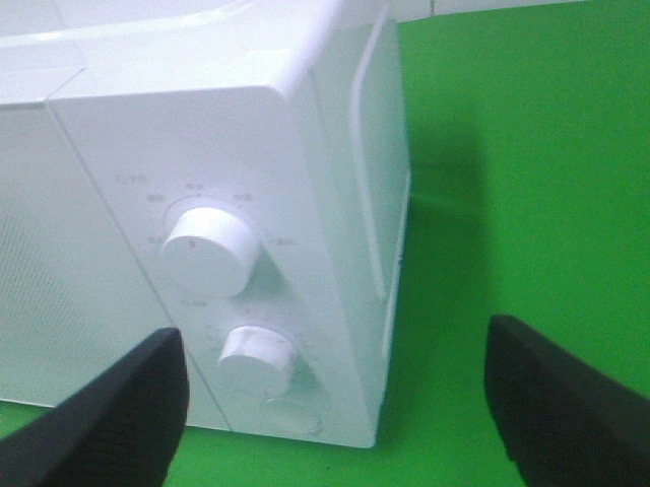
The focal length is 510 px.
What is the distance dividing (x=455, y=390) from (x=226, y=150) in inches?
9.36

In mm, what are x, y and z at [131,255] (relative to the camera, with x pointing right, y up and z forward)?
(-88, -13, 230)

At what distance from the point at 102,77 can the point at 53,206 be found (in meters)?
0.065

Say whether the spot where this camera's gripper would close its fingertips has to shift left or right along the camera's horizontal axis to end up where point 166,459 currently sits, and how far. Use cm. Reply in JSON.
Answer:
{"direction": "left", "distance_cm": 3.8}

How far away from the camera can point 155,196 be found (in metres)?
0.203

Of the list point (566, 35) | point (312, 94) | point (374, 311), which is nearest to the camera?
point (312, 94)

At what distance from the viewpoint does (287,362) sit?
243 millimetres

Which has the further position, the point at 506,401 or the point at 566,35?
the point at 566,35

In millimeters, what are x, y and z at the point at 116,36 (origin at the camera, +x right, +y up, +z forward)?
(-93, 85, 229)

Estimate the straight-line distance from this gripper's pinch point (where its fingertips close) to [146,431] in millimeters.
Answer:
43

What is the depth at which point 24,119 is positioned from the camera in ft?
0.627

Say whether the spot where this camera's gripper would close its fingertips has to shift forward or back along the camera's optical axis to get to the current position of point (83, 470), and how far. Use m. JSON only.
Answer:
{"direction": "back", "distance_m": 0.043}

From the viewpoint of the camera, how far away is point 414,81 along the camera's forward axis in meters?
0.701

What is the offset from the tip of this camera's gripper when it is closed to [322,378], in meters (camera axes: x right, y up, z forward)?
(-0.006, -0.040, 0.147)

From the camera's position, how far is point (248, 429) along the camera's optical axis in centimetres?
31.4

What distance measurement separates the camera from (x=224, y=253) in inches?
7.65

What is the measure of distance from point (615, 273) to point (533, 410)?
34.8 centimetres

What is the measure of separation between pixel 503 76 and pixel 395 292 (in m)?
0.423

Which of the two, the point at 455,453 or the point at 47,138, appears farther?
the point at 455,453

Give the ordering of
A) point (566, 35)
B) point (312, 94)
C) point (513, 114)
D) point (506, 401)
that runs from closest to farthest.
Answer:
1. point (506, 401)
2. point (312, 94)
3. point (513, 114)
4. point (566, 35)

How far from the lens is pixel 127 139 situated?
0.188 m

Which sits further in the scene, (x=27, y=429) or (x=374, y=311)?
(x=374, y=311)

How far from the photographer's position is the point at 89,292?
25.7cm

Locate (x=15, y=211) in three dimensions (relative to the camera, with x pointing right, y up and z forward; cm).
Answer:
(-13.7, 0.6, 22.6)

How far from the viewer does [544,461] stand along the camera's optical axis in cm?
9.4

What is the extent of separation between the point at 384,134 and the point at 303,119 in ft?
0.548
